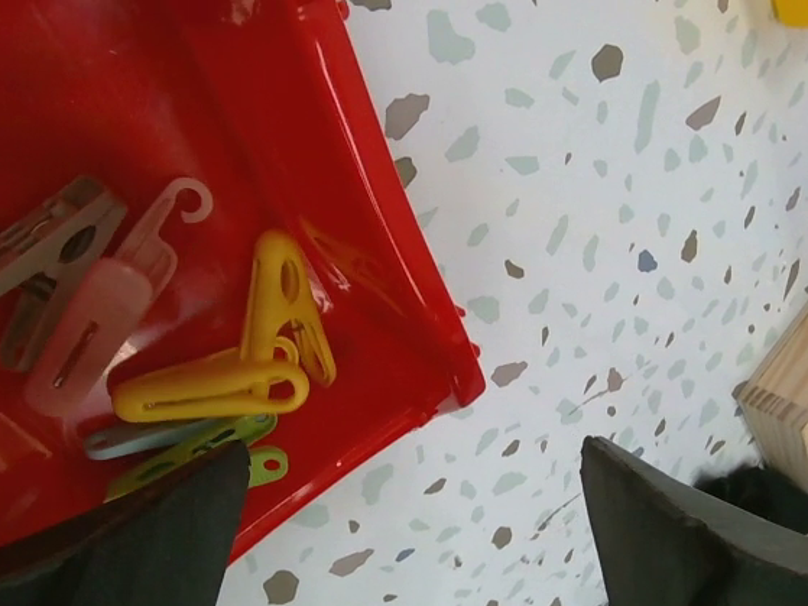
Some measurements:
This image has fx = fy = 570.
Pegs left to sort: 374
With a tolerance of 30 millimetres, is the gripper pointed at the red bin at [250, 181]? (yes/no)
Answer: No.
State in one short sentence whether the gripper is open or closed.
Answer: The gripper is open.
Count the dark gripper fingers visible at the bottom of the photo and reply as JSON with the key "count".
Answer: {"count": 2}
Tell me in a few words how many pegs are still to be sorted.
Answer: 374 pegs left
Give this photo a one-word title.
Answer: Clothespins
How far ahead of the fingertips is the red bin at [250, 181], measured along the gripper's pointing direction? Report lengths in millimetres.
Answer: 74 millimetres.
